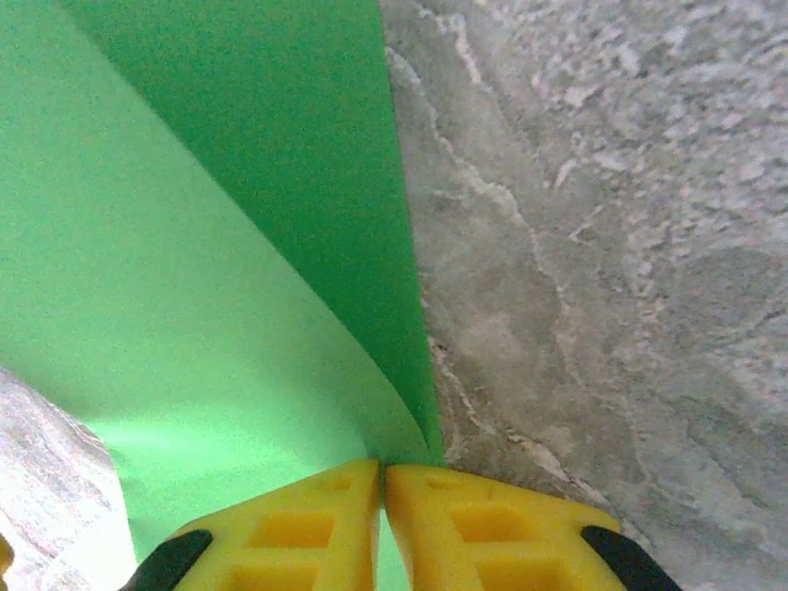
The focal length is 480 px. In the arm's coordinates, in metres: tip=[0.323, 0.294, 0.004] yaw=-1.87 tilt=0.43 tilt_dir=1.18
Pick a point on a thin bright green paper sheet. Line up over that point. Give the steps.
Thin bright green paper sheet: at (209, 289)
Where the gripper would land: (401, 478)
Error right in the image ≈ -0.037 m
Error up in the image ≈ 0.035 m
Image right, in the arm's axes = (cos(yaw), sin(yaw)) = (cos(-1.87), sin(-1.87)) = (-0.295, -0.956)
Image up, in the arm's axes = (-sin(yaw), cos(yaw)) = (0.956, -0.295)
Move = error right × image right + error up × image up = -0.037 × (-0.295, -0.956) + 0.035 × (0.956, -0.295) = (0.044, 0.025) m
Target = tip + move = (0.323, 0.294) + (0.044, 0.025) = (0.367, 0.319) m
Length of the move = √(0.044² + 0.025²) = 0.051 m
Lined up already (within 0.02 m)? 0.051 ≥ 0.02, so no
